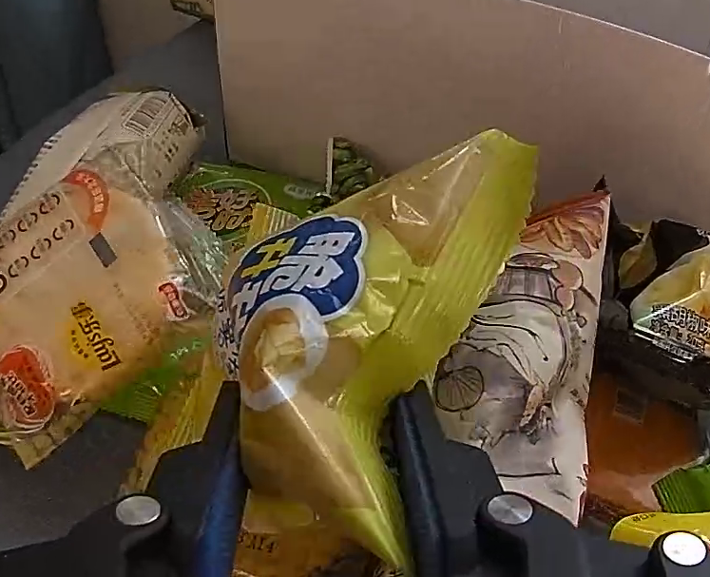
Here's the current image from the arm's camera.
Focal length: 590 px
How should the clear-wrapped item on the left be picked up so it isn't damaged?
Grip it gently and avoid squeezing hard, since the food inside the thin wrapper could get crushed.
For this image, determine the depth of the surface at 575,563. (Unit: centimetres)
around 6.8 centimetres
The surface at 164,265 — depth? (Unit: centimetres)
around 15.6 centimetres
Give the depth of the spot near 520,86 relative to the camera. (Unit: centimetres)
around 22.0 centimetres
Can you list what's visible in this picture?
I can see a gripper with two dark jaws, many packaged snacks in yellow, green, white, clear and dark wrappers, and a plain pale panel behind them.
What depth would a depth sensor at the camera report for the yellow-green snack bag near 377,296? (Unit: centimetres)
around 10.7 centimetres
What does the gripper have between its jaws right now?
It is holding a yellow-green snack packet with a blue label and white lettering.
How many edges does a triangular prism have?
Nine edges
